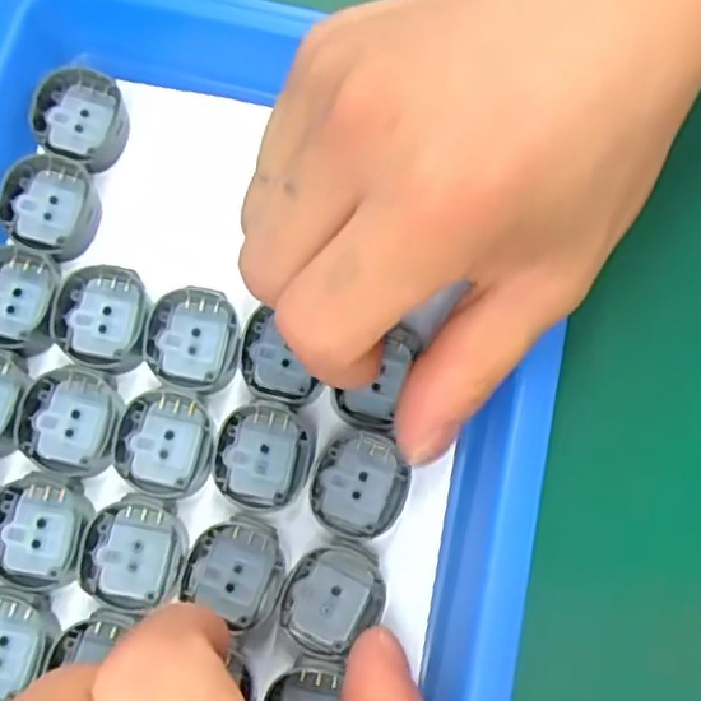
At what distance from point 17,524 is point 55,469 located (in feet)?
0.054

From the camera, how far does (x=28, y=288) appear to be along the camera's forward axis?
220 mm

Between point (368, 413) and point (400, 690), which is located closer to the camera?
point (400, 690)

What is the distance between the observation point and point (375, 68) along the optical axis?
0.161 metres

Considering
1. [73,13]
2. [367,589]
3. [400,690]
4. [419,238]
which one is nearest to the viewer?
[419,238]

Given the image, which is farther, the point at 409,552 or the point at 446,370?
the point at 409,552

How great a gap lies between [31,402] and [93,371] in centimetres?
1.8

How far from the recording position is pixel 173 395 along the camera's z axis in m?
0.214

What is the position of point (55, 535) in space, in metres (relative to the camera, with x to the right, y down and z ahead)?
(-0.076, 0.048, 0.203)

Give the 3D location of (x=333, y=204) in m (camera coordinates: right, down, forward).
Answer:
(-0.003, -0.030, 0.161)

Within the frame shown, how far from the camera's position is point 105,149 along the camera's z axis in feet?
0.769

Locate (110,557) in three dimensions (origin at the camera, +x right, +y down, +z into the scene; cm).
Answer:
(-6.1, 5.3, 20.1)

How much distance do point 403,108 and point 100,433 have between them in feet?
0.384

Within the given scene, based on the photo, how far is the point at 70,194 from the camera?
22.9 centimetres

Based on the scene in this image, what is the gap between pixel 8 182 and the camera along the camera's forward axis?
0.228m

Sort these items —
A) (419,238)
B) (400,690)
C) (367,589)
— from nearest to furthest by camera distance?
(419,238), (400,690), (367,589)

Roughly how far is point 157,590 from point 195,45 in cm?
15.9

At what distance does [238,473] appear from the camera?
8.26 inches

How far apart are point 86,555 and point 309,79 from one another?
0.129 m

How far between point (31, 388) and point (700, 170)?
0.207 m

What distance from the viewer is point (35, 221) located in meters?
0.226

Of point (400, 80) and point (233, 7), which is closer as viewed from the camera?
point (400, 80)

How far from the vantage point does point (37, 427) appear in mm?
210
